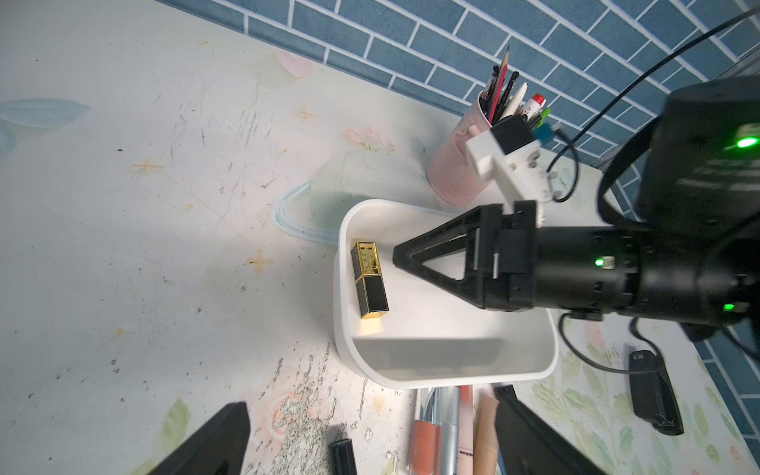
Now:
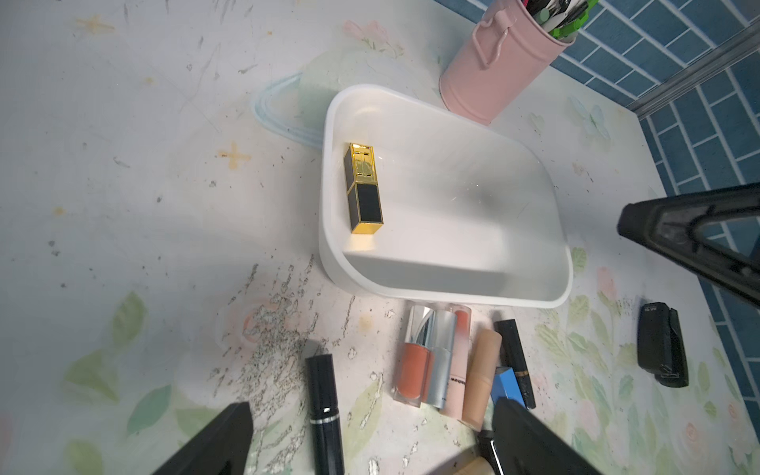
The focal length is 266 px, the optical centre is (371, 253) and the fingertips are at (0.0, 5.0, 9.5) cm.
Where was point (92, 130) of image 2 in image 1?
[145, 256]
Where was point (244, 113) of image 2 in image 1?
[266, 223]
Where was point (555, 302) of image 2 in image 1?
[547, 371]
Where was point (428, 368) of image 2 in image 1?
[438, 443]
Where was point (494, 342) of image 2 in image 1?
[496, 410]
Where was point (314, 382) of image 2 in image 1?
[337, 470]
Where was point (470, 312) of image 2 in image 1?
[471, 386]
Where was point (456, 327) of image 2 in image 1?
[460, 400]
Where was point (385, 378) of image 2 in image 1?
[400, 456]
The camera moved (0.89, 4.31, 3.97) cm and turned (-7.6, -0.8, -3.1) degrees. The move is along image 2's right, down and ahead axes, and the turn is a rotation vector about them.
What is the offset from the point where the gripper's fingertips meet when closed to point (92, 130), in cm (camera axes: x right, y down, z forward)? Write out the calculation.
Match in image 1: (145, 256)
Lens distortion: small, but non-square pixels can throw off triangulation
Depth ~ 18.7 cm
Right of the camera ~ -19.6 cm
Down from the camera ~ -8.2 cm
From the fingertips = (right, down, depth) - fingertips = (-19.6, -8.2, 18.7) - (0.0, 5.0, 9.5) = (-19.6, -13.2, 9.2) cm
Is that point where the fingertips would close? no
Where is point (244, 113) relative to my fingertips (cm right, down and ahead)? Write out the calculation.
Match in image 1: (266, 223)
Lens distortion: small, but non-square pixels can throw off triangulation
Depth ~ 23.6 cm
Right of the camera ~ -11.3 cm
Down from the camera ~ -11.7 cm
From the fingertips = (right, down, depth) - fingertips = (-11.3, -11.7, 23.6) - (0.0, 5.0, 9.5) = (-11.3, -16.7, 14.1) cm
Is that point where the fingertips would close? no
